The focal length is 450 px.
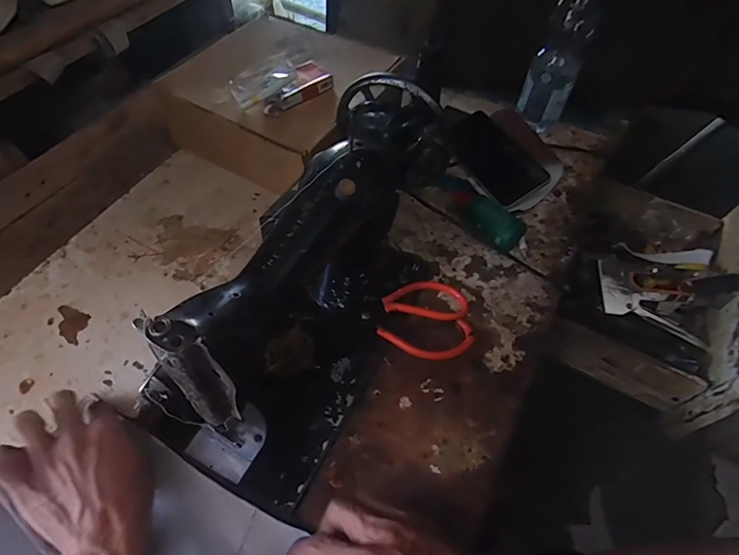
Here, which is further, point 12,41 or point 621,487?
point 621,487

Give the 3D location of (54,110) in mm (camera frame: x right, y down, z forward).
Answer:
(-758, -401, 1028)

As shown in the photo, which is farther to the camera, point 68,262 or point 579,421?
point 579,421

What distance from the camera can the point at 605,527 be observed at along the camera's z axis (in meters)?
1.081

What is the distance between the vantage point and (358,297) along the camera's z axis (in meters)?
0.515

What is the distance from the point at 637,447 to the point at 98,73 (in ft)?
5.231

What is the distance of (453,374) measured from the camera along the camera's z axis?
0.482 m

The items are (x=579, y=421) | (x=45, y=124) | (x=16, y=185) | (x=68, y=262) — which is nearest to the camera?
(x=68, y=262)

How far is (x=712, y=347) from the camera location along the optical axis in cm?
61.7

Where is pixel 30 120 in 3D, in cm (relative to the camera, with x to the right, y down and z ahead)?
(-79.6, -36.7, 100.1)

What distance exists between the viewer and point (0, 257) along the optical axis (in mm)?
611

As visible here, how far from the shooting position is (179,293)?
0.521 meters

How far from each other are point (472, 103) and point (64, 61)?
62.1 cm

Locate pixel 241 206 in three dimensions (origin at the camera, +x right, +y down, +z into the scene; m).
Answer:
(-0.178, -0.097, 0.605)

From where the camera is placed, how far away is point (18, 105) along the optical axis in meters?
0.973

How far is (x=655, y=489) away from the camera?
109.2cm

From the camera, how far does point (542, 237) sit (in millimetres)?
605

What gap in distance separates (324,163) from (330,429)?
0.257 meters

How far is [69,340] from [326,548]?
363mm

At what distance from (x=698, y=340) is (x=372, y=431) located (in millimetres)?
475

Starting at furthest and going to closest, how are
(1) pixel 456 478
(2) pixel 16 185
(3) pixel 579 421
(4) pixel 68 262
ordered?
(3) pixel 579 421 → (2) pixel 16 185 → (4) pixel 68 262 → (1) pixel 456 478

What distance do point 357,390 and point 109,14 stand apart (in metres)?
0.648

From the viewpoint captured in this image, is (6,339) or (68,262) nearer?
(6,339)
